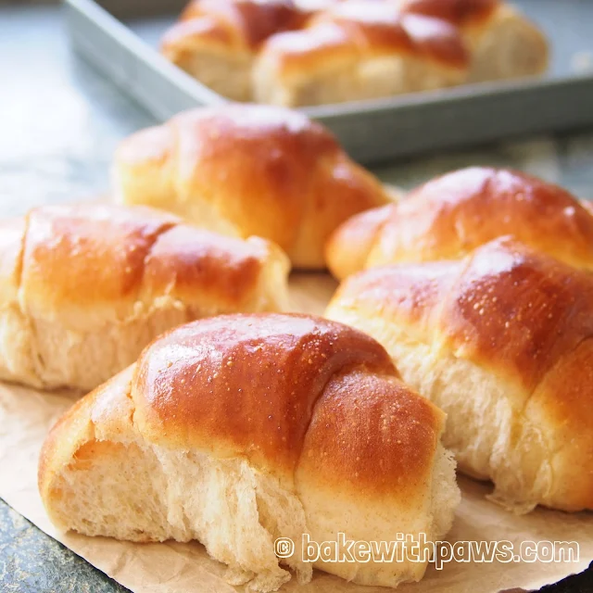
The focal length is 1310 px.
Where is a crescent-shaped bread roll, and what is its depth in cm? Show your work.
Position in the image: (258, 451)
Edge pixels: (46, 444), (450, 459)
Size in pixels = √((450 - 46)² + (459 - 444)²) = 404 px
Physical size ≈ 10.0 cm
Distance = focal length × physical size / size in pixels = 1310 × 10.0 / 404 = 32.4 cm
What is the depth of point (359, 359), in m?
0.336
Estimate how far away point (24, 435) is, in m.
0.371
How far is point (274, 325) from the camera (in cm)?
33.9
